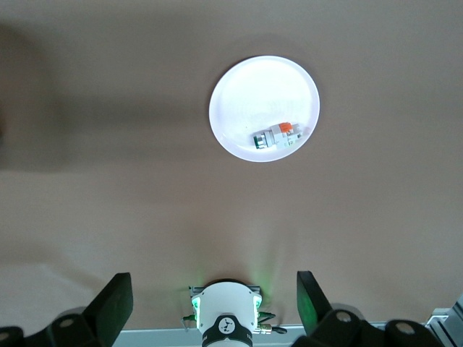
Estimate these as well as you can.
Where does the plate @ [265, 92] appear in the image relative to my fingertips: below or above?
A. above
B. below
A.
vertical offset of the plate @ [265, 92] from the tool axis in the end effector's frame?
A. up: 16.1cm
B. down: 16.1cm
A.
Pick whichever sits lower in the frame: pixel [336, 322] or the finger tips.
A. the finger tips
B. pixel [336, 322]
B.
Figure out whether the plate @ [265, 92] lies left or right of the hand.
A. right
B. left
A.
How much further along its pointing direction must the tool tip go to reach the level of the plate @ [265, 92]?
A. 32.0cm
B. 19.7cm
A.
